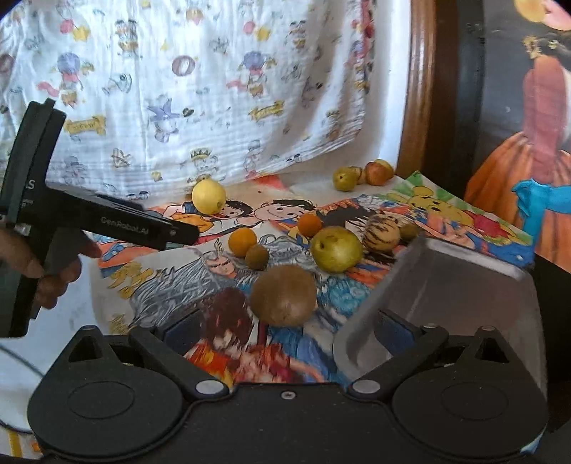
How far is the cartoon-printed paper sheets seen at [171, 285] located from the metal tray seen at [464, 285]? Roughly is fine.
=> 344 millimeters
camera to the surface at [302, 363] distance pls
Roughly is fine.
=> 194 millimeters
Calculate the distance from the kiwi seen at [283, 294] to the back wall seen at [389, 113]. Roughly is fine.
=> 686 millimeters
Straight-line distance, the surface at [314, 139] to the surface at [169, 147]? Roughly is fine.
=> 303 millimeters
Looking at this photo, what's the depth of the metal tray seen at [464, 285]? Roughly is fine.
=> 288 millimeters
